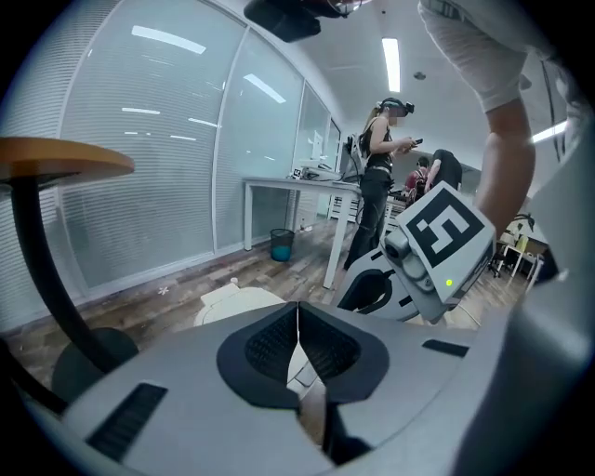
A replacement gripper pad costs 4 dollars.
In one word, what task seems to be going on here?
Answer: Demonstration
what is distance of point x=240, y=178 to the camera
Answer: About 121.1 centimetres.
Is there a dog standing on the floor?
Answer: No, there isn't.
Point x=289, y=186 or point x=399, y=278, farther from camera?
Answer: Point x=289, y=186.
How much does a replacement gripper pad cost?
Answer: 4 dollars
What distance separates the person at pixel x=377, y=185 from the camera?
Answer: About 91.5 centimetres.
How far off is point x=297, y=286 from whoever took this picture?
Answer: About 100.4 centimetres.
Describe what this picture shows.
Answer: A fisheye view past a gray gripper shows a room with frosted glass walls, a wood-look floor, tables and several people, one wearing a headset.
